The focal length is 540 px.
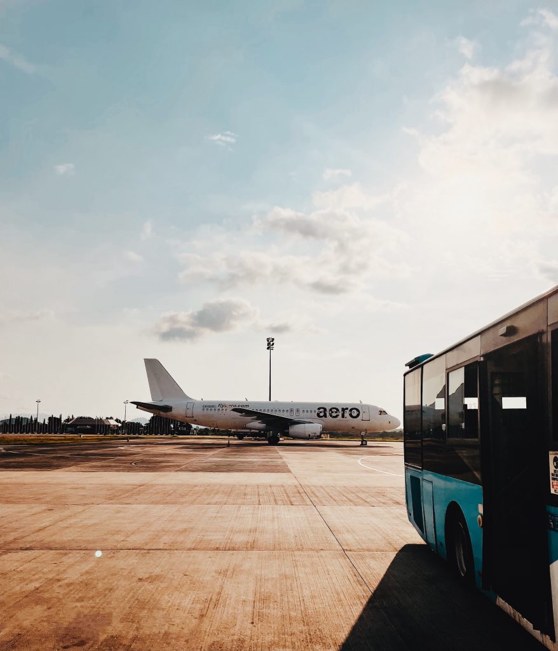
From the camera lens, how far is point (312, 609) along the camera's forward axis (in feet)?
19.1

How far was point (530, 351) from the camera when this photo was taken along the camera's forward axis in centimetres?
473

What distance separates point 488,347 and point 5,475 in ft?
60.0

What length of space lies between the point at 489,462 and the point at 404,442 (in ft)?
15.5

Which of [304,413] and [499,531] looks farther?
[304,413]

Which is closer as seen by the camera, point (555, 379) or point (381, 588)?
point (555, 379)

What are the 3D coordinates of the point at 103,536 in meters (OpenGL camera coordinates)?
(-3.01, -3.63, -9.23)

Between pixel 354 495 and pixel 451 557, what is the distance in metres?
8.34

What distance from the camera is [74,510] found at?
464 inches

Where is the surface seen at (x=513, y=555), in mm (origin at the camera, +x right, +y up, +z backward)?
(2103, -2063, -4824)

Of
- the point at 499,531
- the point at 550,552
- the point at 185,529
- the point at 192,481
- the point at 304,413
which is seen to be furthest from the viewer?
the point at 304,413

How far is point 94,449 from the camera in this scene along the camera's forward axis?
120 ft

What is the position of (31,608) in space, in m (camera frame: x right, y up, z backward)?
(-2.63, -3.00, -5.70)

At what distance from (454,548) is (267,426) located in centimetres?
4155

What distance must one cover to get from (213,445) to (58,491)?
1215 inches

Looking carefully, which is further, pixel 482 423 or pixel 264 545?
pixel 264 545

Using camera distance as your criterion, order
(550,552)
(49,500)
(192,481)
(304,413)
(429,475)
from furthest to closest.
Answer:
(304,413) → (192,481) → (49,500) → (429,475) → (550,552)

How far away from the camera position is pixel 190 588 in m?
6.50

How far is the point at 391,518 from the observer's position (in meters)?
11.7

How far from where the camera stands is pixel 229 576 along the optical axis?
7027mm

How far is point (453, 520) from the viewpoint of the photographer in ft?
22.4

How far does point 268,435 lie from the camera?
1909 inches

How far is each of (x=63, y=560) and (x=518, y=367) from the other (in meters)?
6.62
